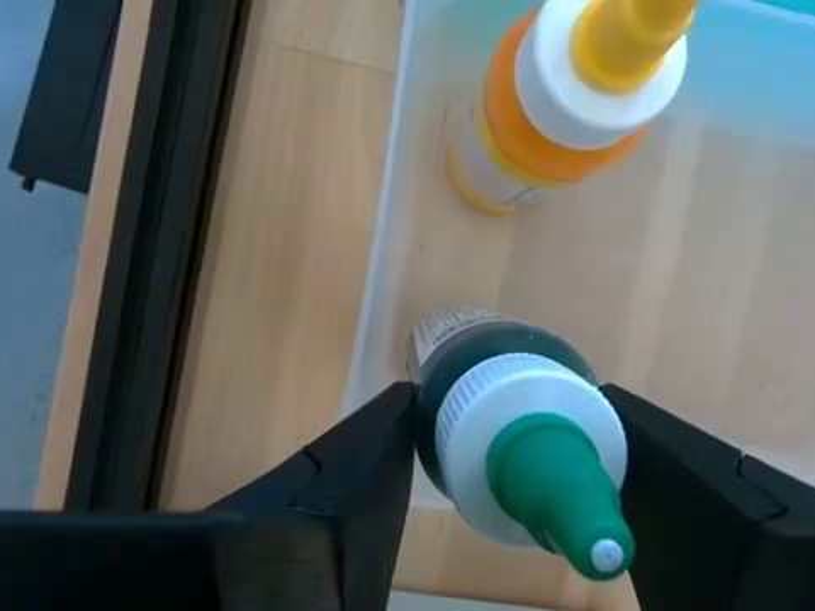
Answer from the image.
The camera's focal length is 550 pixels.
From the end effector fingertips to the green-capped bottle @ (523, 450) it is 3.6 cm.
